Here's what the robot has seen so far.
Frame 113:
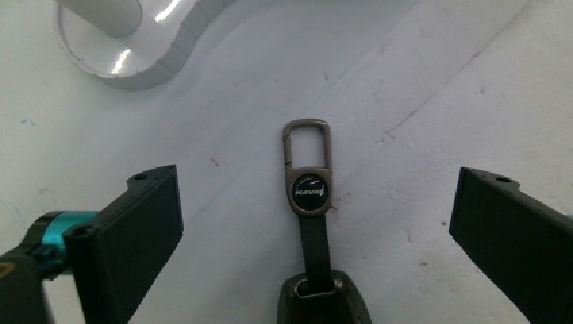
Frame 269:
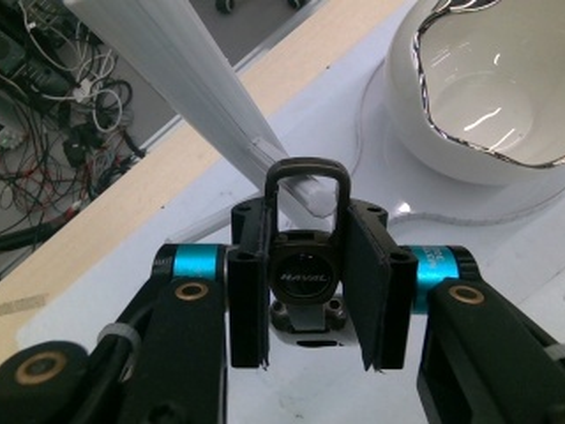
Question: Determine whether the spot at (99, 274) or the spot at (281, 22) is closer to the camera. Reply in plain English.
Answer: The closer one is the spot at (99, 274).

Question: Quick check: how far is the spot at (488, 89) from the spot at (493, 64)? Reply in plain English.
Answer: The distance is about 1.8 cm.

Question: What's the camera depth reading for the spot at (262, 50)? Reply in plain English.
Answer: About 117.7 cm from the camera.

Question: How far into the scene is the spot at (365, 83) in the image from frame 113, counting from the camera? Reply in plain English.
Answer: 13.5 cm, roughly.

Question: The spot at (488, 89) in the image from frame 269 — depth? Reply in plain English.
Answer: Roughly 28.7 cm.

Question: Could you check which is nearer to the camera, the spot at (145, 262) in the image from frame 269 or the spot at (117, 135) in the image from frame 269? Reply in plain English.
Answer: That's the spot at (145, 262) in the image from frame 269.

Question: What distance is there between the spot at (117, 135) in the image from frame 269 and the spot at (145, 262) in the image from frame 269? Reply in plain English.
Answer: ~102.4 cm

